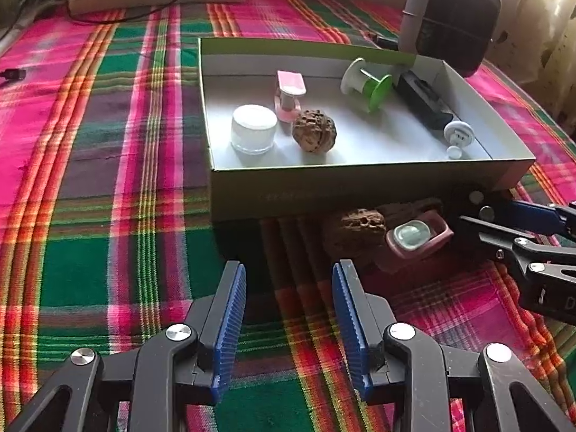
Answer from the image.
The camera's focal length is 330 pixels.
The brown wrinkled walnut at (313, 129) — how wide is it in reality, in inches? 1.1 in
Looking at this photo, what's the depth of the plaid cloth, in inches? 5.4 in
